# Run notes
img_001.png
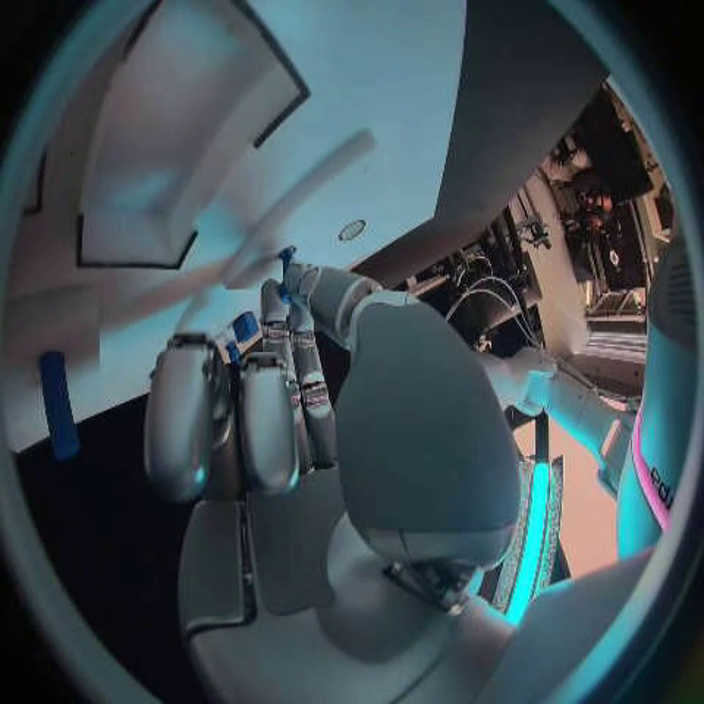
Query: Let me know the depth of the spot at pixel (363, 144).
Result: 7.2cm
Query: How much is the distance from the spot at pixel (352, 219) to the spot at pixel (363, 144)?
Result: 5.3cm
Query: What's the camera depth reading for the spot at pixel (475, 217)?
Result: 27.8cm
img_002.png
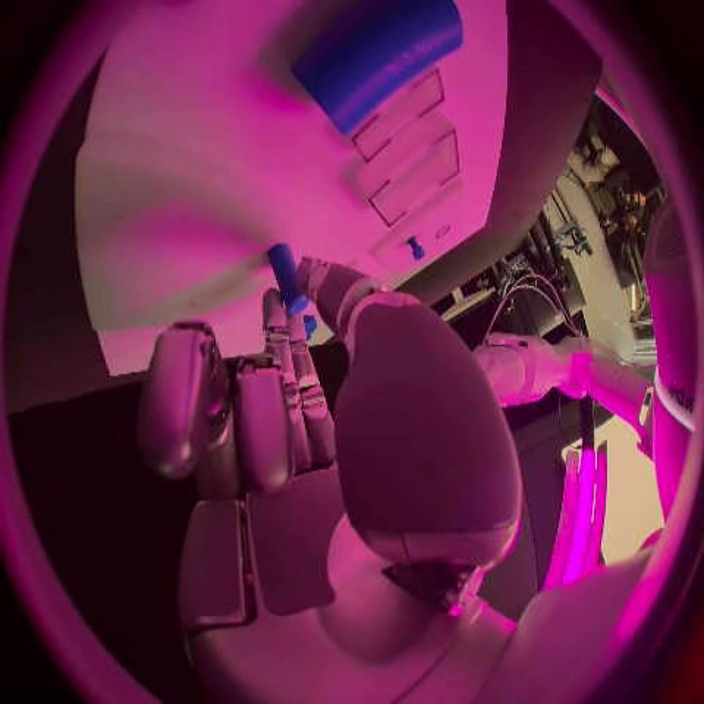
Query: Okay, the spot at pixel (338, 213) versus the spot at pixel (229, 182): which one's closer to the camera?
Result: The spot at pixel (229, 182)
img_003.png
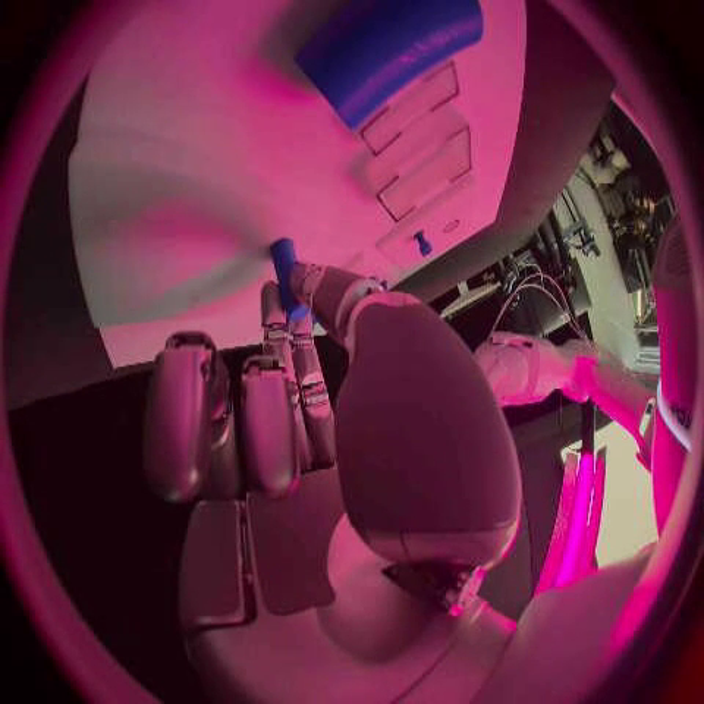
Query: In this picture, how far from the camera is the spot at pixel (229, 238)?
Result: 10.1cm
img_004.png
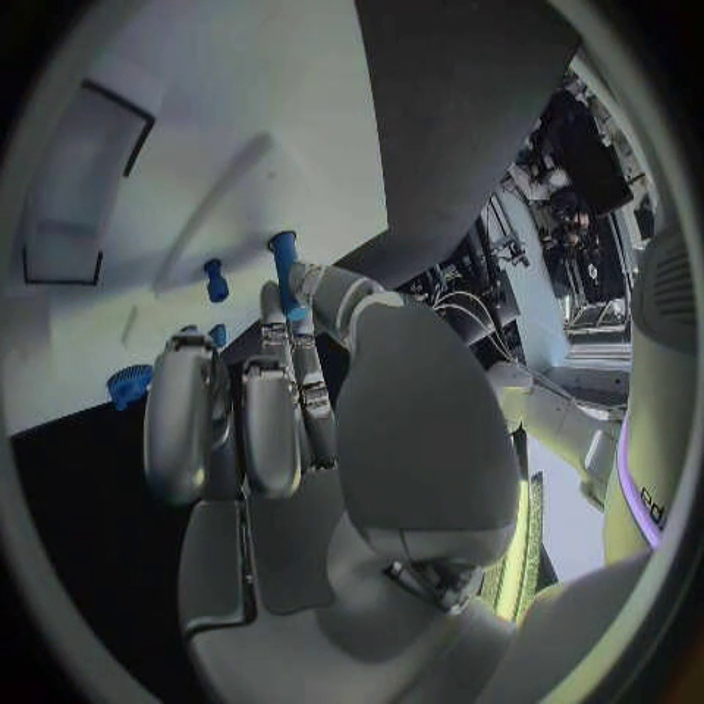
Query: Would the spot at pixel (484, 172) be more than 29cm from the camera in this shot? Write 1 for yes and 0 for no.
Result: 0
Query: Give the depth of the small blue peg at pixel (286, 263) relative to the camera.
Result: 12.1cm
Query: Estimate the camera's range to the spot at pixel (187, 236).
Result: 7.6cm
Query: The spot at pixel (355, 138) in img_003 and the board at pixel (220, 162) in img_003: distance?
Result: 6.9cm
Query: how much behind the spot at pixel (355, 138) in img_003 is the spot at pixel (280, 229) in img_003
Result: 3.5cm
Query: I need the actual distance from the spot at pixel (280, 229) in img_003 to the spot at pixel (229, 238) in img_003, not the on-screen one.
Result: 3.4cm
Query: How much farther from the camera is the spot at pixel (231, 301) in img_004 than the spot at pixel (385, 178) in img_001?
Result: 5.8cm
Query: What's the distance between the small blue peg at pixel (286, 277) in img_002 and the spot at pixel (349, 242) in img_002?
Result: 7.7cm
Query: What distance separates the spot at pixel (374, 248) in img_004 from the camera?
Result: 24.4cm
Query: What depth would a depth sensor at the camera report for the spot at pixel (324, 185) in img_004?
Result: 10.7cm
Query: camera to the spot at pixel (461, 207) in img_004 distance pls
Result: 23.3cm
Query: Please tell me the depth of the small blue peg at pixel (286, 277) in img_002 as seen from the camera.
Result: 11.9cm
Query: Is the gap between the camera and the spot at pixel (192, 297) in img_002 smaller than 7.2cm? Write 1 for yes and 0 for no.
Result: 0
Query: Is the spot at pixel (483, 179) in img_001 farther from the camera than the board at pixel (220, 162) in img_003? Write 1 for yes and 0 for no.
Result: 1
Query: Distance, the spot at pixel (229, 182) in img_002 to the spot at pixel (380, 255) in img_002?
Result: 16.4cm
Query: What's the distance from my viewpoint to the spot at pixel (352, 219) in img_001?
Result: 12.5cm
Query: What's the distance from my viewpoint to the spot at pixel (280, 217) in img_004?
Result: 11.0cm
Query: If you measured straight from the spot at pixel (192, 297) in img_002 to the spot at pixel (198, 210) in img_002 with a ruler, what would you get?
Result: 6.4cm
